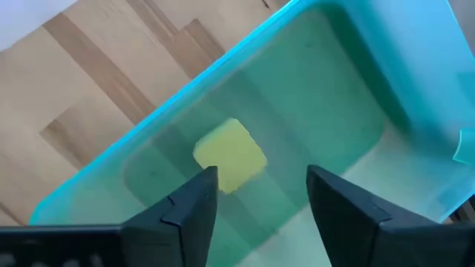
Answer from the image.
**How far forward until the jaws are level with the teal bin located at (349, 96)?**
2.9 inches.

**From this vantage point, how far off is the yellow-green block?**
5.0 inches.

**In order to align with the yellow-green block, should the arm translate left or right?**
Left.

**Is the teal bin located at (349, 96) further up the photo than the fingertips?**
Yes.

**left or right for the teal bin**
Right.

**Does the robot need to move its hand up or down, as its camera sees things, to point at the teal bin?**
Up.

